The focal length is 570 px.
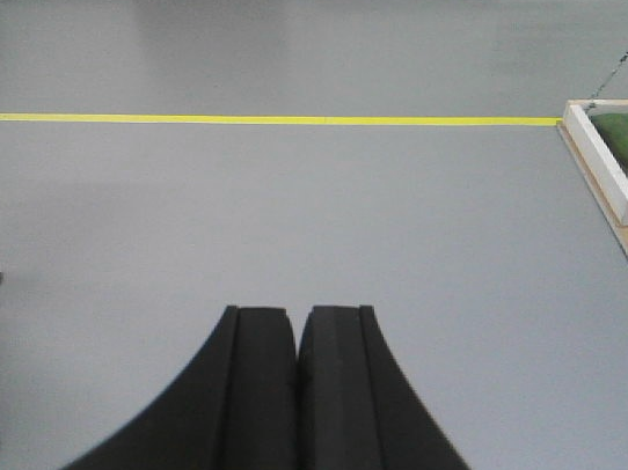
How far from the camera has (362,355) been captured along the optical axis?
113mm

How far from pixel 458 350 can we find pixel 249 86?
1402 millimetres

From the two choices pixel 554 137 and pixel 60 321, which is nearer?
pixel 60 321

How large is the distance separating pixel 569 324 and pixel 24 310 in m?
1.198

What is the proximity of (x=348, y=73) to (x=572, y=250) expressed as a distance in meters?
1.181

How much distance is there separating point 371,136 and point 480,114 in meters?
0.390

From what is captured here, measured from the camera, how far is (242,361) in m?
0.113

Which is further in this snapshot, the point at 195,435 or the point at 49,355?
the point at 49,355

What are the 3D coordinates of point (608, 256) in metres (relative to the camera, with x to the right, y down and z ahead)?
(0.692, 0.049, 1.378)

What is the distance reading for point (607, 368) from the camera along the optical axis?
1.143 metres

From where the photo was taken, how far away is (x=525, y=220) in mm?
1490

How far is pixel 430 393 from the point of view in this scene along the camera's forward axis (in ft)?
3.670

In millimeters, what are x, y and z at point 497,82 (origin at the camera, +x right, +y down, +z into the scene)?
(678, -564, 2108)

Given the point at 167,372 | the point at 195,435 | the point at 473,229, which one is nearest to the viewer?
the point at 195,435

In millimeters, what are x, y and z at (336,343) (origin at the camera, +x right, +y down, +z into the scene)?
(4, 21, 115)

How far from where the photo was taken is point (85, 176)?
5.732 feet

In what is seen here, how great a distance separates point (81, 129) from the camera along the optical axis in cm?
198.2

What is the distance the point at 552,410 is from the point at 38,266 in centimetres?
119.8

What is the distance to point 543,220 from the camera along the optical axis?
1.487 meters

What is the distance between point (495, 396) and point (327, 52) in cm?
172.1

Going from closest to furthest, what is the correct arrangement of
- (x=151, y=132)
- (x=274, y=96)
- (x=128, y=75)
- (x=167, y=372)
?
1. (x=167, y=372)
2. (x=151, y=132)
3. (x=274, y=96)
4. (x=128, y=75)

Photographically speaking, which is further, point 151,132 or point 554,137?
point 151,132

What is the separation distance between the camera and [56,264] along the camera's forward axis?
1439 millimetres
